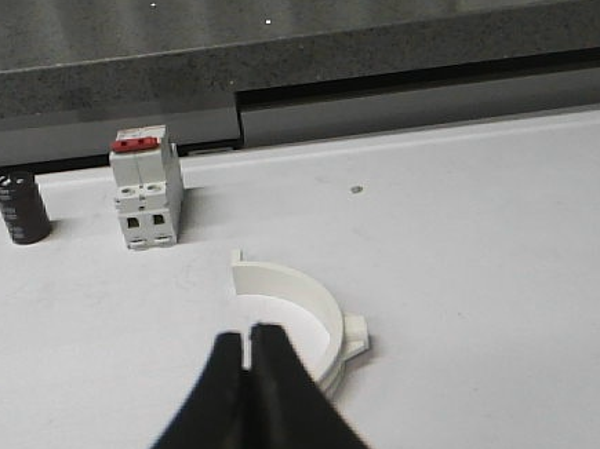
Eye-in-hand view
Q: Depth estimate for point [413, 15], please. (Unit: centimeters) Answer in JSON.
A: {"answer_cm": 53.4}
Q: how far away is point [448, 135] from the camera in this shot
(Unit: centimeters) Answer in JSON.
A: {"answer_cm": 56.6}
Q: the camera and the red switch more than 60 cm apart? Answer in JSON.
A: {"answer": false}
Q: Where in the image do you see the black cylinder, and how far from the camera (in centimeters)? Answer in JSON.
A: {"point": [21, 210], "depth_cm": 46.9}
